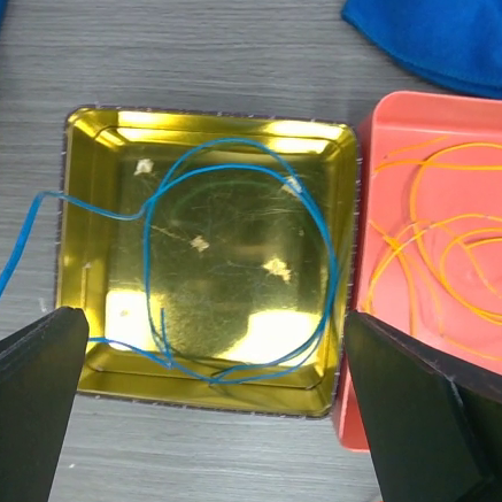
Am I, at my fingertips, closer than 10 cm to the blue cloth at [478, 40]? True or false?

false

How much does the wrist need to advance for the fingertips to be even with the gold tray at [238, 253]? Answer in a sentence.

In the pointing direction, the distance still to close between the jaws and the gold tray at [238, 253] is 11.9 cm.

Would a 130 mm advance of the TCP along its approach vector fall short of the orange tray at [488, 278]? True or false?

false

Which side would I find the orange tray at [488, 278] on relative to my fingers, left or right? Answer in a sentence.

To bring the tool in line with the orange tray at [488, 278], nudge it right.

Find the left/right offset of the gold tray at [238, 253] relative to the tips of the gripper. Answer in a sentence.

The lateral offset of the gold tray at [238, 253] from the gripper fingertips is 1.3 cm to the right.

